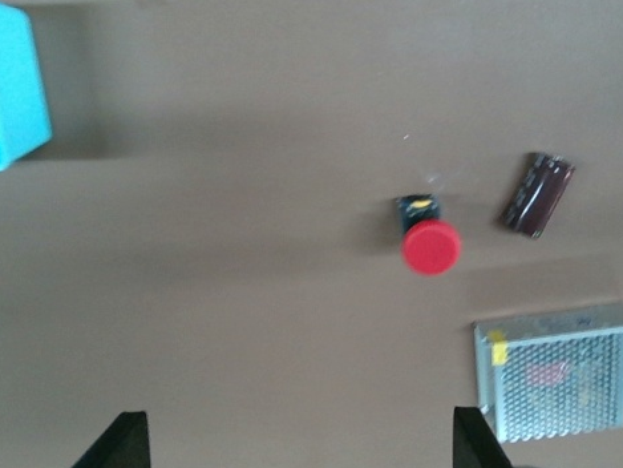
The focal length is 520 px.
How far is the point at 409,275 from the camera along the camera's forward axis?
42.3cm

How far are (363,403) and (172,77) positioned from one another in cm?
31.9

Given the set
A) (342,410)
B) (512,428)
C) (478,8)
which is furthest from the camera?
(342,410)

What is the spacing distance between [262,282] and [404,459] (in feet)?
0.736

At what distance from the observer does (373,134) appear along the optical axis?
1.263 feet

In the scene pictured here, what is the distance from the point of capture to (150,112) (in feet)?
1.268

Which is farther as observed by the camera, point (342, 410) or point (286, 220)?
point (342, 410)

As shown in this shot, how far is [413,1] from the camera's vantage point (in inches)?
13.88

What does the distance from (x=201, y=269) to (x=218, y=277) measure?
1.5 centimetres

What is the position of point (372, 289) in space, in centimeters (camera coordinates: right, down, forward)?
(5.1, 4.6, 42.9)

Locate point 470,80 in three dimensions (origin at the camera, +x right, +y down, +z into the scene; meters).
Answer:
(0.116, -0.112, 0.368)

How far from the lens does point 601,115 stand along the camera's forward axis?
372mm

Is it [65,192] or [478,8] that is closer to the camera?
[478,8]

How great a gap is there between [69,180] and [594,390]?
0.459 metres

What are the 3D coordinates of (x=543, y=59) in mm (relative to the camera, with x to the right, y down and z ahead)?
(168, -126, 361)

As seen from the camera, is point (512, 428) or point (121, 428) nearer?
point (121, 428)

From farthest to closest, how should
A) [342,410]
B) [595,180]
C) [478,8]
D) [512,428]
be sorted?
[342,410] → [512,428] → [595,180] → [478,8]

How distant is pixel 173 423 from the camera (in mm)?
483

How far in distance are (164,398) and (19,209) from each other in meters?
0.203

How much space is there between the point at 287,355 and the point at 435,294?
13.8 centimetres

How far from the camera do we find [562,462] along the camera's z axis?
0.483 meters

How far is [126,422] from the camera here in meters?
0.144

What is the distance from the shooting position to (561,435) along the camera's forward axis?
0.472 m
